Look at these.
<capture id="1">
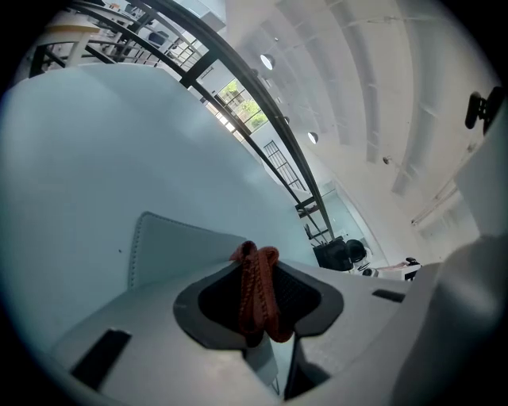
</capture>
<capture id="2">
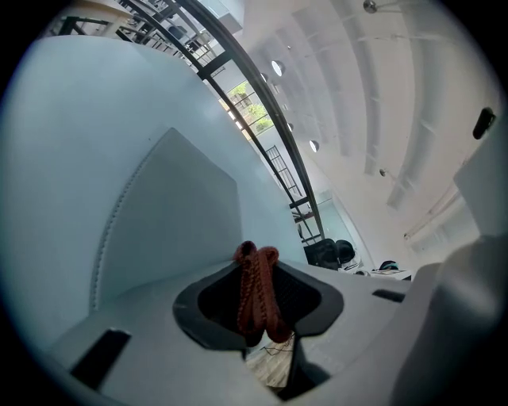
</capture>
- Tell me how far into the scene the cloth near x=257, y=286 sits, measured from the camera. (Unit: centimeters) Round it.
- 8 centimeters
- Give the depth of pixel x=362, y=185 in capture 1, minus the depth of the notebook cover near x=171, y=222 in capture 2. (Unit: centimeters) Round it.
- 330 centimeters
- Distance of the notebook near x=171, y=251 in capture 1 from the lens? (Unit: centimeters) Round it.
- 9 centimeters
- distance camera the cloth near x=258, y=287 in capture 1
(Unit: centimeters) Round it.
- 9 centimeters
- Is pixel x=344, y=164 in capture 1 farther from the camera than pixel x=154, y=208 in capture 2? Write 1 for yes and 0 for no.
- 1
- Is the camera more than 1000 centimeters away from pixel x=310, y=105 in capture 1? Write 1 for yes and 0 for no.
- 0
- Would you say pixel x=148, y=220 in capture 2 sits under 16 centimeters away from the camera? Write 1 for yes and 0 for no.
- 1
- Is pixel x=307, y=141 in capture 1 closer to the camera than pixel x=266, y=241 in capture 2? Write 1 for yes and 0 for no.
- 0
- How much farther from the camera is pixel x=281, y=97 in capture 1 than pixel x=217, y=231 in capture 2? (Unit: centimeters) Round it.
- 465 centimeters
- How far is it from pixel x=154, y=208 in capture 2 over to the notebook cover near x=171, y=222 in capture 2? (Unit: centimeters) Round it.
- 2 centimeters
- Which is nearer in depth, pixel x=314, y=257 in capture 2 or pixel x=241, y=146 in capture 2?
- pixel x=241, y=146 in capture 2
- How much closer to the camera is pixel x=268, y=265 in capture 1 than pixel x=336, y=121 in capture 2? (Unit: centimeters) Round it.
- 347 centimeters
